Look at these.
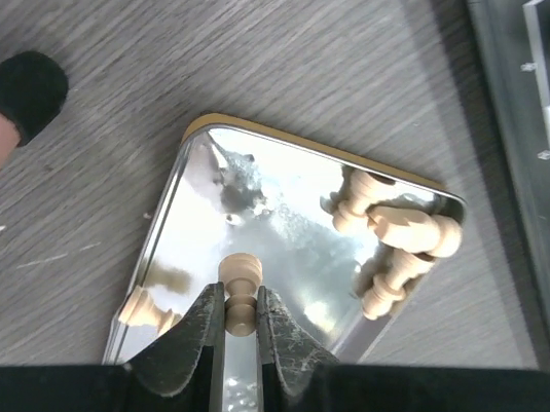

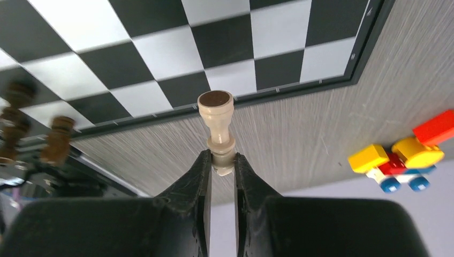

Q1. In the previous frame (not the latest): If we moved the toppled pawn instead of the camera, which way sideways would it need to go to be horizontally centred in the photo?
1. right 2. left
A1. 2. left

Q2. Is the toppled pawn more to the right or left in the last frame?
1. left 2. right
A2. 1. left

